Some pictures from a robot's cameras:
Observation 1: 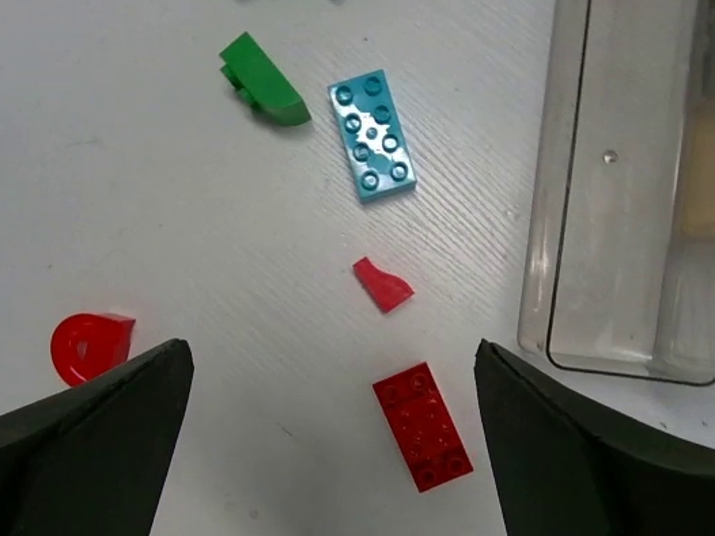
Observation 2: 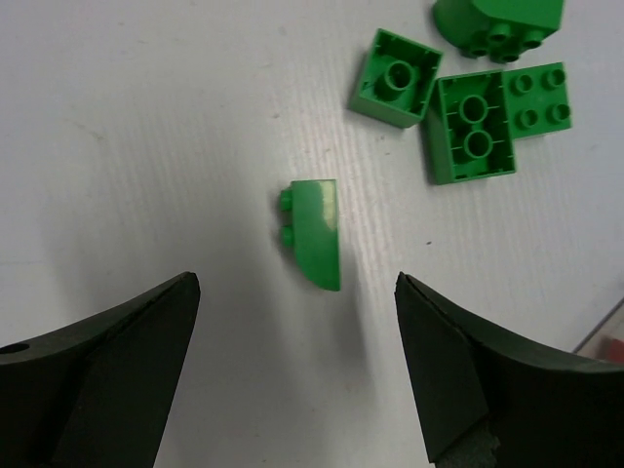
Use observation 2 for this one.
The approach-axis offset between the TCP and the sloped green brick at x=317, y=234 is 2 cm.
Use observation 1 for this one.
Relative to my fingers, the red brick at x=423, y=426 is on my right.
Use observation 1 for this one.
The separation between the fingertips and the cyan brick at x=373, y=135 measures 17 cm.
